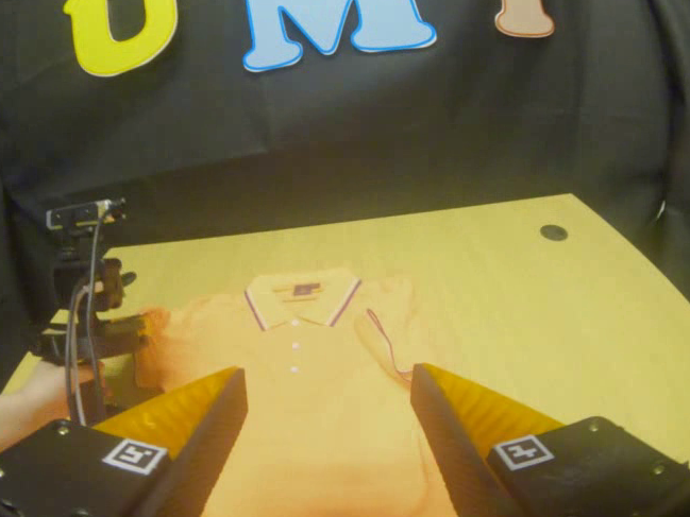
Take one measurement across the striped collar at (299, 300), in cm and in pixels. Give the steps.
True size ≈ 15.2 cm
Endpoints: (248, 305), (352, 295)
Apparent size = √((352 - 248)² + (305 - 295)²) = 104 px
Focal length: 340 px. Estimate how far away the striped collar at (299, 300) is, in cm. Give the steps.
Distance from the camera = focal length × true size / apparent size = 340 × 15.2 / 104 = 49.7 cm
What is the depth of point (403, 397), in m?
0.312
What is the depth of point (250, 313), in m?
0.465
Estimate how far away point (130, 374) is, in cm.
36.5
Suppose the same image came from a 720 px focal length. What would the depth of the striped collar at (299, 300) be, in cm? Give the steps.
Distance from the camera = focal length × true size / apparent size = 720 × 15.2 / 104 = 105.2 cm
